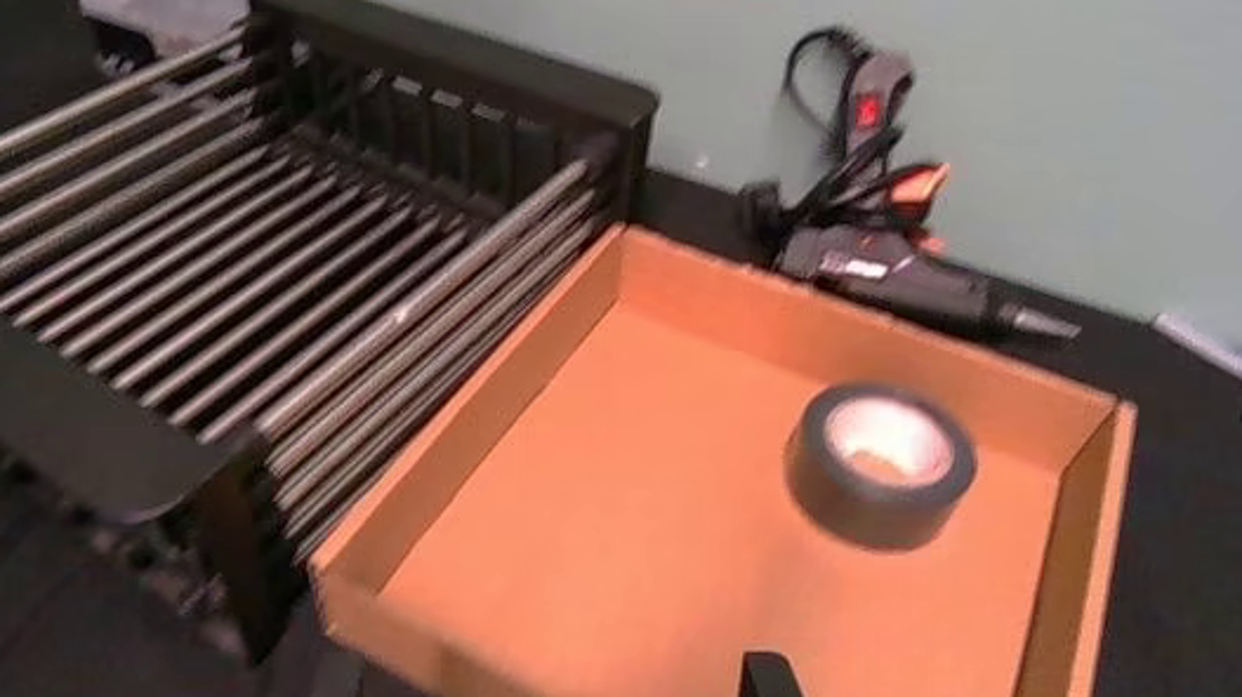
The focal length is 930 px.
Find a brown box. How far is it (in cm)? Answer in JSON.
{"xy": [571, 559], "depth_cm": 31.7}
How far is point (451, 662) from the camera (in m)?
0.262
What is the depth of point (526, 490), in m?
0.338
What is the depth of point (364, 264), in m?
0.423
